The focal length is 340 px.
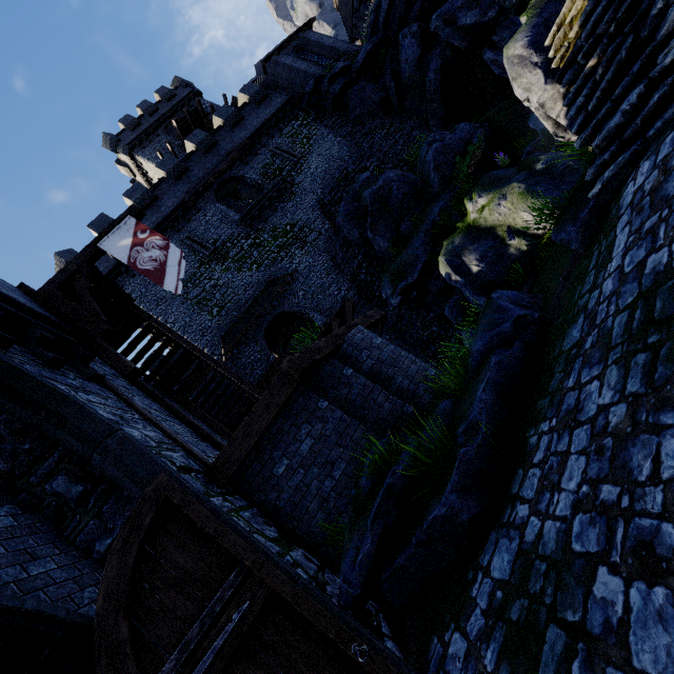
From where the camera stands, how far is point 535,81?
6641 millimetres

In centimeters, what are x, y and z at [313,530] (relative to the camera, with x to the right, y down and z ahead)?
(-42, 344, 599)

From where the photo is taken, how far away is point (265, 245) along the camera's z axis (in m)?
21.1

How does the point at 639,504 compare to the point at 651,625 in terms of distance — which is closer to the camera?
the point at 651,625

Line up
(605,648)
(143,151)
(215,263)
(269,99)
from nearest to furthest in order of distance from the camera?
(605,648), (215,263), (269,99), (143,151)

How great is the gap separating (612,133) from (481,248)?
6.08 meters

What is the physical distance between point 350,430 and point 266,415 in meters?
1.65

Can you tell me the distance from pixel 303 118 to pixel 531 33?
73.1ft

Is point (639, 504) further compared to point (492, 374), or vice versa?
point (492, 374)

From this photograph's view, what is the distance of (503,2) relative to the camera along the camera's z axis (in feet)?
53.3

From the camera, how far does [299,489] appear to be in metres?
6.26

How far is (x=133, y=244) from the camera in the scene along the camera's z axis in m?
8.32

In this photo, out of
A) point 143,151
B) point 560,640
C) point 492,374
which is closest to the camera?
point 560,640

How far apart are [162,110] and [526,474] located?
44.4 meters

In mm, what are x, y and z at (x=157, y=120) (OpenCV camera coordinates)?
(-18166, -21895, 34094)

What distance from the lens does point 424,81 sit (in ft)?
72.6

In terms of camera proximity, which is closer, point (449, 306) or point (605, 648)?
point (605, 648)

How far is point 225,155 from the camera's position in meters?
23.8

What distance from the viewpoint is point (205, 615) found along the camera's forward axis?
2863mm

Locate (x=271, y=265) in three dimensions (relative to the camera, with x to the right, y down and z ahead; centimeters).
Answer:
(-400, -432, 2047)

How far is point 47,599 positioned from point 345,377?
5339mm

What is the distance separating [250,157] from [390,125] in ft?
33.5

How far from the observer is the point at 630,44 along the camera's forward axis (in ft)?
14.9
